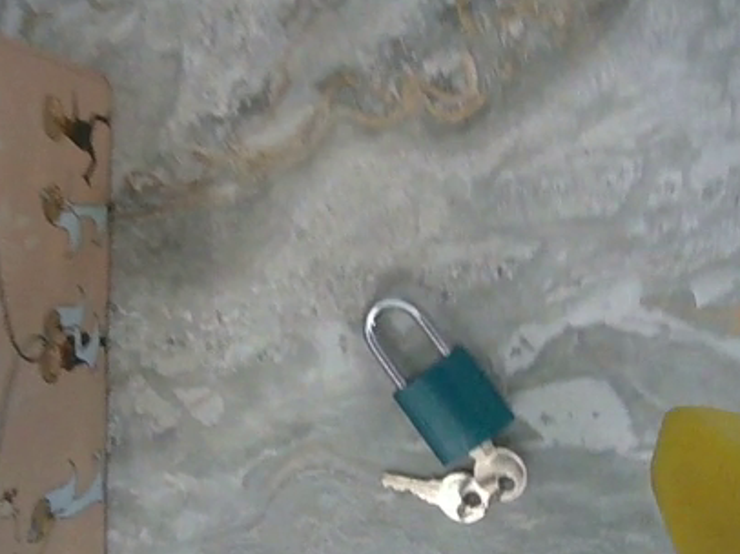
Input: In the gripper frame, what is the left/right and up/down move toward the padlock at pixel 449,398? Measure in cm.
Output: 4.2 right; 6.6 down
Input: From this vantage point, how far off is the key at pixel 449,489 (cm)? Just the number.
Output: 20.3
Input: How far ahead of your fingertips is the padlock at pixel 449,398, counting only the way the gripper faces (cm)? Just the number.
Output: 8.2
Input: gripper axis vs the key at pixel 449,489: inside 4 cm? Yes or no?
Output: no
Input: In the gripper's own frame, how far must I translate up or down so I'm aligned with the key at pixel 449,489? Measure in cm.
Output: 9.5 down
